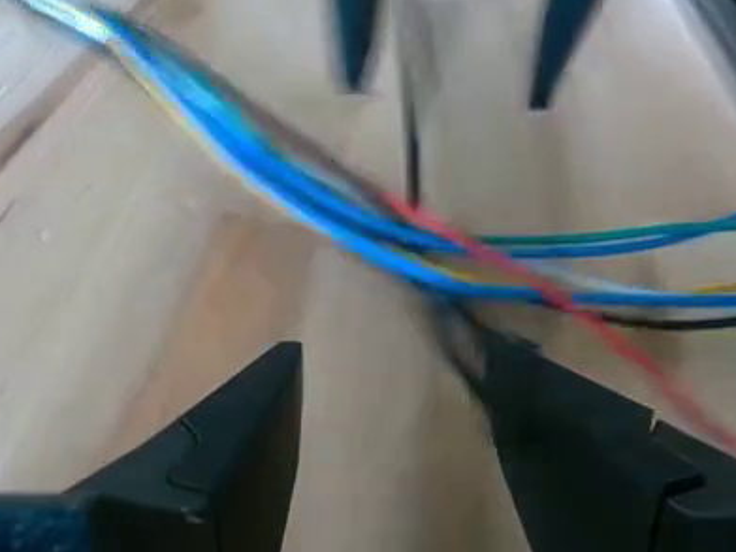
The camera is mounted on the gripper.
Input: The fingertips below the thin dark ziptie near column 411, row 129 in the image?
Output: Yes.
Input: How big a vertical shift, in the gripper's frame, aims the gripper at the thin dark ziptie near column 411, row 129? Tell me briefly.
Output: Estimate: 1.2 in up.
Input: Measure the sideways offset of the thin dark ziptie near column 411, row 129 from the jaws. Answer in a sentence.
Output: That's 0.5 in right.
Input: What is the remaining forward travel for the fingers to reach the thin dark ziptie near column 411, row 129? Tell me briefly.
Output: Still 4.0 in.
